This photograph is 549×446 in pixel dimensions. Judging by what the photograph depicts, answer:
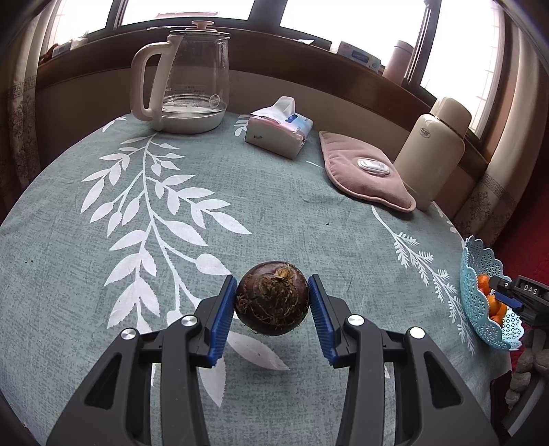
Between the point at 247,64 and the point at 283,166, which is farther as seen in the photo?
the point at 247,64

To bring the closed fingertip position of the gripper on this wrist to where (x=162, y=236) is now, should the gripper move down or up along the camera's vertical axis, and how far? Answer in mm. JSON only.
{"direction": "up", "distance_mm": 26}

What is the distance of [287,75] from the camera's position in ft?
1.386

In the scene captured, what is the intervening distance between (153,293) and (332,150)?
14.12 inches

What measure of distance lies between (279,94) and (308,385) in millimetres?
557

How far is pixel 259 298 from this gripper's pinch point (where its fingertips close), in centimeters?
3.0

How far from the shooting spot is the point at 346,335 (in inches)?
2.81

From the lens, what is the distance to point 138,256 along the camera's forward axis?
143mm

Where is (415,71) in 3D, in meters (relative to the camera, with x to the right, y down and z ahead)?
(0.488, -0.528, 0.446)

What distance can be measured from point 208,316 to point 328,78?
22.08 inches

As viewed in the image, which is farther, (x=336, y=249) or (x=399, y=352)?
(x=336, y=249)

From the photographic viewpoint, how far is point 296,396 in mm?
104

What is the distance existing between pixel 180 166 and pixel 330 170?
0.214 m

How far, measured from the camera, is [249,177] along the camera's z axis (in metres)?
0.253

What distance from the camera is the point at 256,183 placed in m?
0.247

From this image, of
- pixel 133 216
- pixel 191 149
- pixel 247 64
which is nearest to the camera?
pixel 133 216

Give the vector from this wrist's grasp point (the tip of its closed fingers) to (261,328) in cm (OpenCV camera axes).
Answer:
(-0.5, 1.8, -3.0)

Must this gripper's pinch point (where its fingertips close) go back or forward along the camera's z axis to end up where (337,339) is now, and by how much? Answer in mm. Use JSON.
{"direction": "back", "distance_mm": 61}

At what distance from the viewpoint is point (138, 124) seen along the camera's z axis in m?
0.299

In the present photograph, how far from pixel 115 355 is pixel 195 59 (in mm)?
382

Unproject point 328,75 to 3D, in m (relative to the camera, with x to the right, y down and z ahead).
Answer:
(0.140, -0.380, 0.418)

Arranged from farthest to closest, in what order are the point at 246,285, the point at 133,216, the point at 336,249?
1. the point at 336,249
2. the point at 133,216
3. the point at 246,285

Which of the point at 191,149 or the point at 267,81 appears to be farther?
the point at 267,81

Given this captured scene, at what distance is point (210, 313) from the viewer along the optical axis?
0.084 metres

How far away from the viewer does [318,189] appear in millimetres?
269

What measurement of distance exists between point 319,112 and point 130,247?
1.720 feet

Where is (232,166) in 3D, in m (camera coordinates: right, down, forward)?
(-0.051, -0.077, 0.260)
